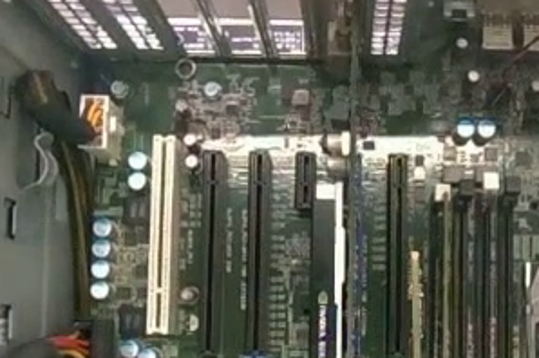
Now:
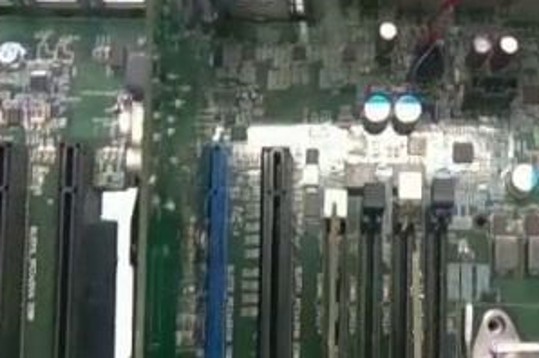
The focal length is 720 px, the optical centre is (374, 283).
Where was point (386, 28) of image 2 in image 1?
[472, 74]
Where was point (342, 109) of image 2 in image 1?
[439, 128]
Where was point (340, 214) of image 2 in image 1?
[445, 199]
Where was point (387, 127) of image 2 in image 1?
[469, 141]
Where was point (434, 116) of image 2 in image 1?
[502, 133]
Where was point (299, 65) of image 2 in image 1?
[409, 98]
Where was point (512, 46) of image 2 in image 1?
out of view
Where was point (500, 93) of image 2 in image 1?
out of view
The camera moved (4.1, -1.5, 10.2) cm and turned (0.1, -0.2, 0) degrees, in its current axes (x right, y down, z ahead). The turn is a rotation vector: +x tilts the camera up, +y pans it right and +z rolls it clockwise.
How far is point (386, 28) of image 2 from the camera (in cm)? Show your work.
Same point in image 1: (472, 74)
Lens distortion: small
Without the rotation = (472, 74) rotated by (-0.1, 0.2, 0) degrees = (475, 75)
Disparity in x = 475 − 386 = 89 px
Pixels from centre = 475 − 374 = 101 px
Depth = (focal length × move right − pixels from centre × move ahead) / disparity = (720 × 4.1 − 101 × 10.2) / 89 = (2952 − 1030.2) / 89 = 1921.8 / 89 = 21.6 cm
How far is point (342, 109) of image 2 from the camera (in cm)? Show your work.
Same point in image 1: (439, 128)
Lens distortion: small
Without the rotation = (439, 128) rotated by (-0.1, 0.2, 0) degrees = (442, 129)
Disparity in x = 442 − 342 = 100 px
Pixels from centre = 442 − 374 = 68 px
Depth = (focal length × move right − pixels from centre × move ahead) / disparity = (720 × 4.1 − 68 × 10.2) / 100 = (2952 − 693.6) / 100 = 2258.4 / 100 = 22.6 cm
